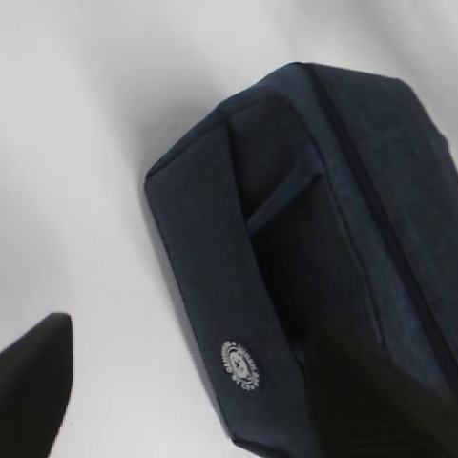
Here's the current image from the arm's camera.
TCP correction for the round white logo: Right by 3.6 cm; down by 14.1 cm
fingertip plane to the round white logo: 16.4 cm
